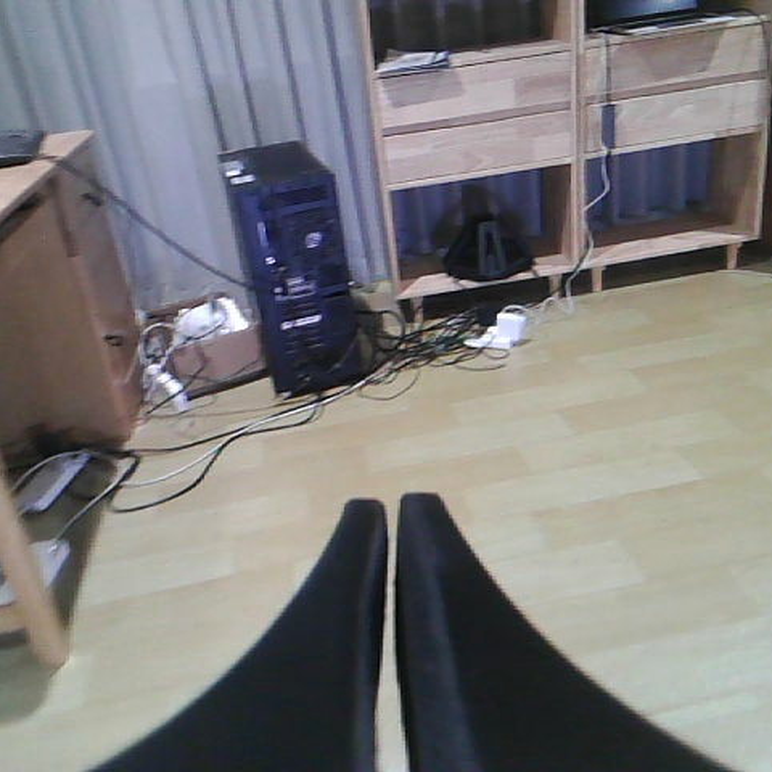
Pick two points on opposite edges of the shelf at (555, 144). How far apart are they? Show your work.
Physical size ~ 119.6 cm
Endpoints: (377, 152), (766, 136)
Apparent size = sqrt((766 - 377)**2 + (152 - 136)**2) = 389 px
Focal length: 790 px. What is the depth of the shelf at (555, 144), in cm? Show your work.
Depth = focal length * physical size / apparent size = 790 * 119.6 / 389 = 242.9 cm
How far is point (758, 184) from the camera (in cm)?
251.1
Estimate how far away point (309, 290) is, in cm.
208.1
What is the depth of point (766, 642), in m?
1.260
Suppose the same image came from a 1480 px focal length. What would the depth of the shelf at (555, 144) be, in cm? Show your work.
Depth = focal length * physical size / apparent size = 1480 * 119.6 / 389 = 455.0 cm
